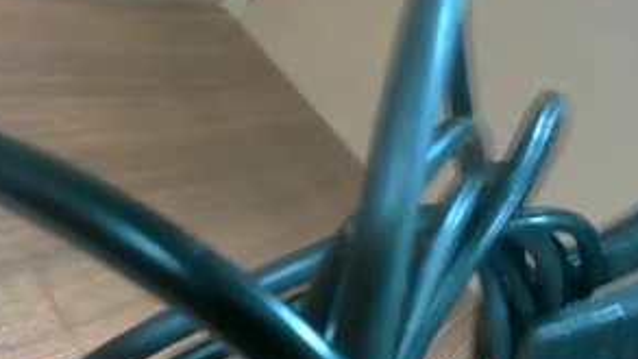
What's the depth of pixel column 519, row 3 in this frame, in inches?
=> 30.2 in.
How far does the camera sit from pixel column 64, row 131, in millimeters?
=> 623 mm.
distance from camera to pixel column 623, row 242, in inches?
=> 5.2 in.
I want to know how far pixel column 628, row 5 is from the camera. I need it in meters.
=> 0.709 m.
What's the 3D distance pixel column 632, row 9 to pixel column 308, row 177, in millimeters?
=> 384 mm.
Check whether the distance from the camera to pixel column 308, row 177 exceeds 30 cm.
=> Yes.
